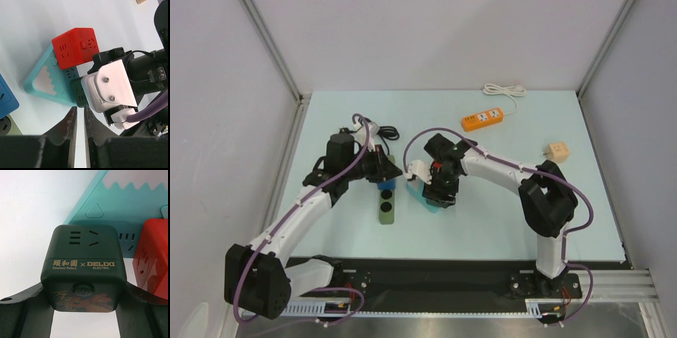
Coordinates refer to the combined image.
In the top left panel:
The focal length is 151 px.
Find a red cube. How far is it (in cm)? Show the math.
Location: (74, 48)
Edge pixels: (55, 53), (96, 40)
Apparent size = √((96 - 55)² + (53 - 40)²) = 43 px
True size ≈ 7.7 cm
Depth = focal length · true size / apparent size = 151 · 7.7 / 43 = 27.0 cm
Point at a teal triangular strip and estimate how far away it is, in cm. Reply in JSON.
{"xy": [47, 85], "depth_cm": 27.4}
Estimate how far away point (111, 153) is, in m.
0.035
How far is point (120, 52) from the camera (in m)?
0.221
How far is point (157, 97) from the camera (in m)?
0.583
